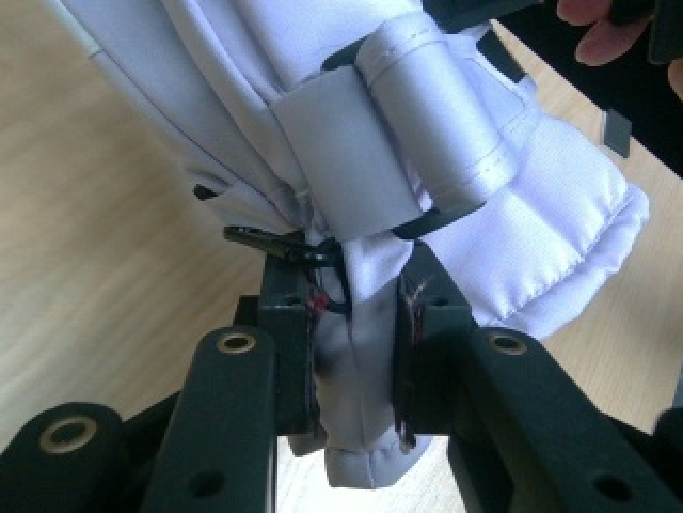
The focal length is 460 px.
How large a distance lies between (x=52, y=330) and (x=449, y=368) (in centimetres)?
14.4

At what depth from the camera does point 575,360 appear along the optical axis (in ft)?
0.829

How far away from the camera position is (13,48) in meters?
0.199

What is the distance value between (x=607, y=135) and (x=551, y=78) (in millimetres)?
60

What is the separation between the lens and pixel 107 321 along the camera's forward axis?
166mm

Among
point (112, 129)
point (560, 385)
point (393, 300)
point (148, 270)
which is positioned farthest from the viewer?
point (112, 129)

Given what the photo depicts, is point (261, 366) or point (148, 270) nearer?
point (261, 366)

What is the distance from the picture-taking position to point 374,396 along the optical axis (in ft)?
0.303

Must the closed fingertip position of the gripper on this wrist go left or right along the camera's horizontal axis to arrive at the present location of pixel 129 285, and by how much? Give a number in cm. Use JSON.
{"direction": "left", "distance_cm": 8.3}

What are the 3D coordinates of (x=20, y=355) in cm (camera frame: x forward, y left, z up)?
(14.9, 11.0, -3.4)

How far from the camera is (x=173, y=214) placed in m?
0.195

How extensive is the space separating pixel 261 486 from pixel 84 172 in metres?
0.183

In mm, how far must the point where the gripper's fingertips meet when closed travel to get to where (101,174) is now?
135

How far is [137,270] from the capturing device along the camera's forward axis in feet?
0.587

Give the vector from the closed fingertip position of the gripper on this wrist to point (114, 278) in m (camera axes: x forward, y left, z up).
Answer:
(0.060, 0.088, -0.001)

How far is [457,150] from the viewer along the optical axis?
68 millimetres

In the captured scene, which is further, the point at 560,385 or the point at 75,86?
the point at 75,86

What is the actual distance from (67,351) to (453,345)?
0.140 metres

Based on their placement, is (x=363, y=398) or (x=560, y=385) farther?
(x=363, y=398)

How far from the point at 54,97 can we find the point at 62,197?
0.053m

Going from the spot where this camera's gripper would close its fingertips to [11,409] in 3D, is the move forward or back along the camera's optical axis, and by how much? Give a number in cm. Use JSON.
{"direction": "forward", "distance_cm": 2.8}

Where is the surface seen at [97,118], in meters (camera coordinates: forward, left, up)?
(0.201, 0.111, 0.063)

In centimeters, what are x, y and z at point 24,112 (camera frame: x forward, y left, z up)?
(18.8, 13.7, 6.2)

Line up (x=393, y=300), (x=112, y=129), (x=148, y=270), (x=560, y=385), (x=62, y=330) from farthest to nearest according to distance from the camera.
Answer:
(x=112, y=129) > (x=148, y=270) > (x=62, y=330) > (x=393, y=300) > (x=560, y=385)

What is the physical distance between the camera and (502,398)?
62 mm

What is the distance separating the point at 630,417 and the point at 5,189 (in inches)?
12.34

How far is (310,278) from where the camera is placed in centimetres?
8.8
